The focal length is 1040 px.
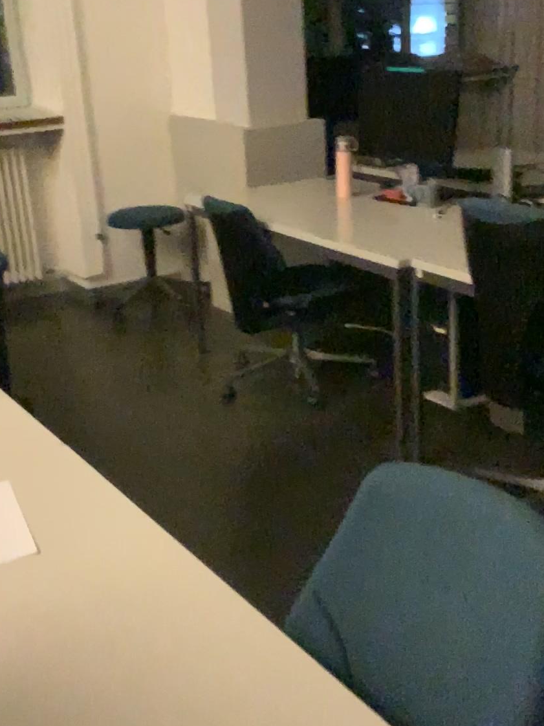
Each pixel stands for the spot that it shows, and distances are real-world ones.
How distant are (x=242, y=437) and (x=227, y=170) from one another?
5.41ft

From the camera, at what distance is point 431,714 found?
1212 millimetres

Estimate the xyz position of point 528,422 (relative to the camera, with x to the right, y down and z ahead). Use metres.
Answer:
(0.73, 0.17, 2.96)

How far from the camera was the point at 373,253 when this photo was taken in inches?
134

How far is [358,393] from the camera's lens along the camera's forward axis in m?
4.22

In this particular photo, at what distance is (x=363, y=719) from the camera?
1185 millimetres

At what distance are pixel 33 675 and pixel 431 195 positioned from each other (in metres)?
3.41

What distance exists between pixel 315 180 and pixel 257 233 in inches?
25.9

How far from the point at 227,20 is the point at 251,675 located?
4.12 metres

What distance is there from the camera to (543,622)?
1085 millimetres

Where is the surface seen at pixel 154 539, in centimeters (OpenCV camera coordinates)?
(-18, 27, 161)

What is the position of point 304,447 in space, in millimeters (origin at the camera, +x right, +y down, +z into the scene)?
(119, 302, 3715)

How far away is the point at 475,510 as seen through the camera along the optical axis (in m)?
1.24

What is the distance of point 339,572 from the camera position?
138 cm

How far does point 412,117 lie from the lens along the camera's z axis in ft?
13.7

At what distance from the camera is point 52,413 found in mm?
4086
